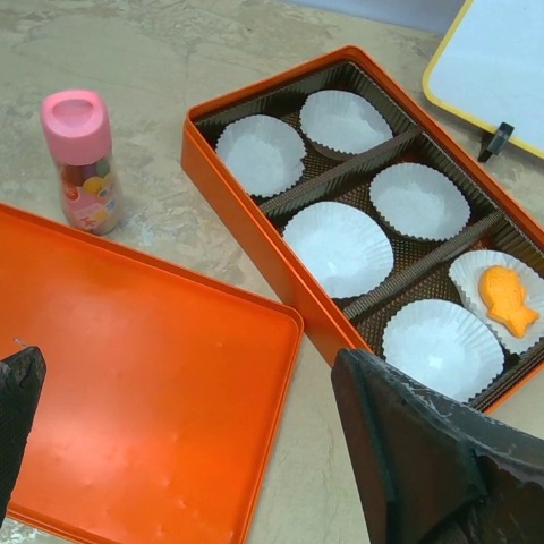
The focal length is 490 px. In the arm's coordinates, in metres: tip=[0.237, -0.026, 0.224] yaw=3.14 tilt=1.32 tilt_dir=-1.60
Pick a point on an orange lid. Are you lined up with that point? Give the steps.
Orange lid: at (169, 348)
Spot straight below the gripper: (180, 457)
Gap right in the image ≈ -0.011 m
Gap up in the image ≈ 0.078 m
Image right, in the arm's axes = (cos(yaw), sin(yaw)) = (cos(3.14), sin(3.14)) = (-1.000, 0.002)
Image up, in the arm's axes = (-sin(yaw), cos(yaw)) = (-0.002, -1.000)
Move = gap right × image right + gap up × image up = -0.011 × (-1.000, 0.002) + 0.078 × (-0.002, -1.000) = (0.011, -0.078) m
Target = tip + move = (0.237, -0.026) + (0.011, -0.078) = (0.248, -0.104) m
Length of the move = √(0.011² + (-0.078)²) = 0.079 m
Lined up (within 0.02 m)? 0.079 ≥ 0.02, so no
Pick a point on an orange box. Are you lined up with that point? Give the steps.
Orange box: at (346, 322)
Spot straight below the gripper: (180, 457)
Gap right in the image ≈ 0.108 m
Gap up in the image ≈ 0.081 m
Image right, in the arm's axes = (cos(yaw), sin(yaw)) = (cos(3.14), sin(3.14)) = (-1.000, 0.002)
Image up, in the arm's axes = (-sin(yaw), cos(yaw)) = (-0.002, -1.000)
Move = gap right × image right + gap up × image up = 0.108 × (-1.000, 0.002) + 0.081 × (-0.002, -1.000) = (-0.108, -0.081) m
Target = tip + move = (0.237, -0.026) + (-0.108, -0.081) = (0.129, -0.107) m
Length of the move = √((-0.108)² + (-0.081)²) = 0.135 m
Lined up (within 0.02 m)? 0.135 ≥ 0.02, so no
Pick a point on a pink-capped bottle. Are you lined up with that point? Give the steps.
Pink-capped bottle: at (75, 124)
Spot straight below the gripper: (180, 457)
Gap right in the image ≈ -0.076 m
Gap up in the image ≈ 0.179 m
Image right, in the arm's axes = (cos(yaw), sin(yaw)) = (cos(3.14), sin(3.14)) = (-1.000, 0.002)
Image up, in the arm's axes = (-sin(yaw), cos(yaw)) = (-0.002, -1.000)
Move = gap right × image right + gap up × image up = -0.076 × (-1.000, 0.002) + 0.179 × (-0.002, -1.000) = (0.076, -0.179) m
Target = tip + move = (0.237, -0.026) + (0.076, -0.179) = (0.313, -0.205) m
Length of the move = √(0.076² + (-0.179)²) = 0.194 m
Lined up (within 0.02 m)? 0.194 ≥ 0.02, so no
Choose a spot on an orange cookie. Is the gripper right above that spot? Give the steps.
Orange cookie: at (499, 288)
Spot straight below the gripper: (180, 457)
Gap right in the image ≈ 0.262 m
Gap up in the image ≈ 0.135 m
Image right, in the arm's axes = (cos(yaw), sin(yaw)) = (cos(3.14), sin(3.14)) = (-1.000, 0.002)
Image up, in the arm's axes = (-sin(yaw), cos(yaw)) = (-0.002, -1.000)
Move = gap right × image right + gap up × image up = 0.262 × (-1.000, 0.002) + 0.135 × (-0.002, -1.000) = (-0.262, -0.134) m
Target = tip + move = (0.237, -0.026) + (-0.262, -0.134) = (-0.025, -0.160) m
Length of the move = √((-0.262)² + (-0.134)²) = 0.294 m
Lined up (within 0.02 m)? 0.294 ≥ 0.02, so no
